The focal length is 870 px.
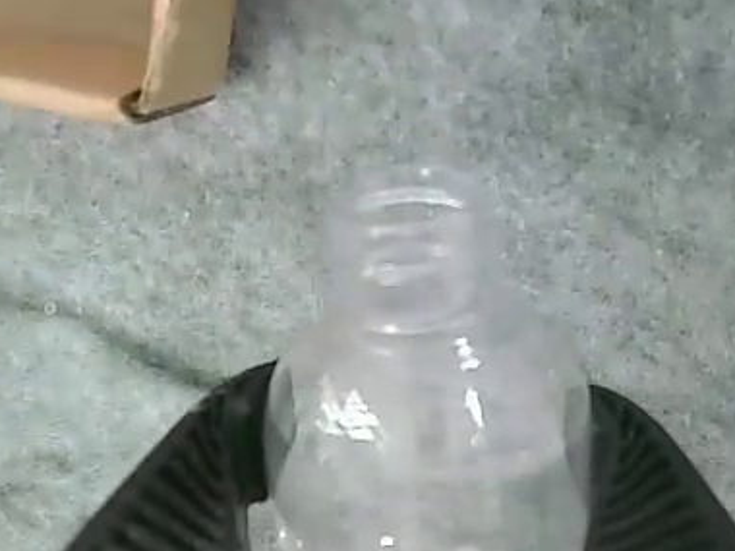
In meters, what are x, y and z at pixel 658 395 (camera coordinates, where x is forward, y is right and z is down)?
(0.198, 0.068, 0.028)

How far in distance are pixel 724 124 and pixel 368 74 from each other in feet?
0.26

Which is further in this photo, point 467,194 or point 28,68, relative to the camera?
point 467,194

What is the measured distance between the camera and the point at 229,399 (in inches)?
4.94

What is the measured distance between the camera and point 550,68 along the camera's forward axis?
184mm

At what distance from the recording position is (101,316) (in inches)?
8.25

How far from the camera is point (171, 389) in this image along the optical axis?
212mm

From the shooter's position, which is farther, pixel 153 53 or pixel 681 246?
pixel 681 246

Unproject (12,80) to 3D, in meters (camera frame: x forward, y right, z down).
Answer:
(0.143, -0.055, -0.031)

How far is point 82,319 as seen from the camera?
0.21m

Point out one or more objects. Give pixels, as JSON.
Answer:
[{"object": "uncapped bottle", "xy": [418, 464]}]

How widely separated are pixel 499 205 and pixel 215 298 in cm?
6.9

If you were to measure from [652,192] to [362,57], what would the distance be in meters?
0.07

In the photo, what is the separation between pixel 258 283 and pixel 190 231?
0.062 ft

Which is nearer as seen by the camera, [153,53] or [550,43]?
[153,53]

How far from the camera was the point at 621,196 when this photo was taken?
0.19m

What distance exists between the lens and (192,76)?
0.528 ft

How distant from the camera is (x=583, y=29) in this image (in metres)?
0.18
